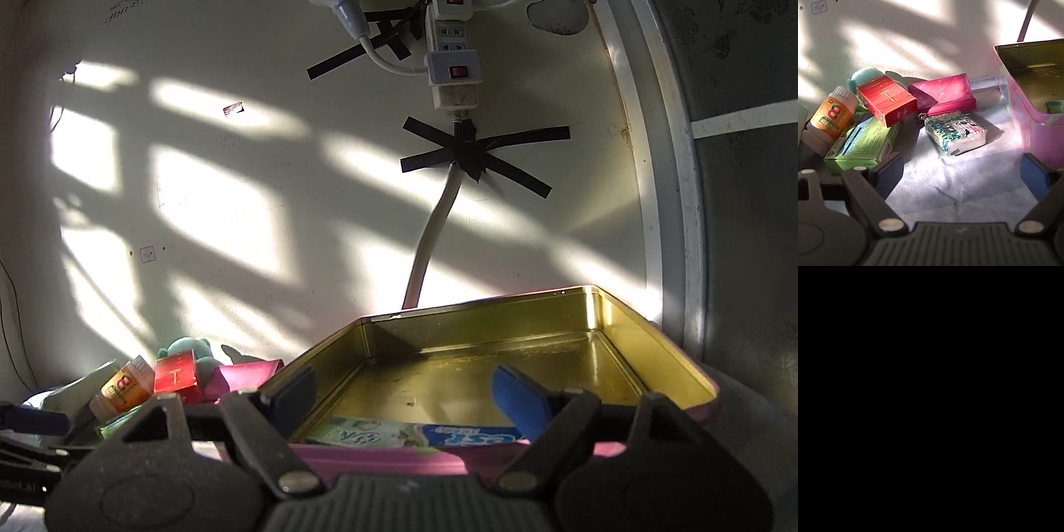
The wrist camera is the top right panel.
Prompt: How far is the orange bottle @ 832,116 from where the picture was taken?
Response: 32.2 centimetres or so.

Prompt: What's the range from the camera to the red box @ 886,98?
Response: Its depth is about 33.5 centimetres.

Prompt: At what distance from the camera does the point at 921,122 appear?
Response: 37.1 centimetres or so.

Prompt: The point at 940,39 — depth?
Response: Looks like 44.2 centimetres.

